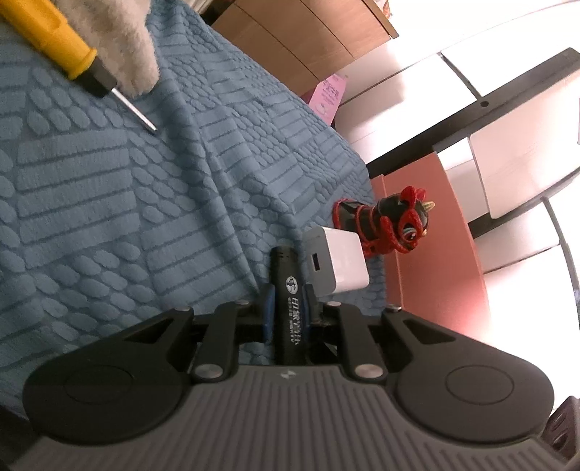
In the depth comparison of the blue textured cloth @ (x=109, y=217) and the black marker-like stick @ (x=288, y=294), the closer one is the blue textured cloth.
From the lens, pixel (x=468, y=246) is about 23.8 cm away.
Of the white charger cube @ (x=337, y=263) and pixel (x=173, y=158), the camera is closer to pixel (x=173, y=158).
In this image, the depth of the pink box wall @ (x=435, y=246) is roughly 26.7 cm.
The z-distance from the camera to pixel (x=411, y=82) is 102.3 cm.
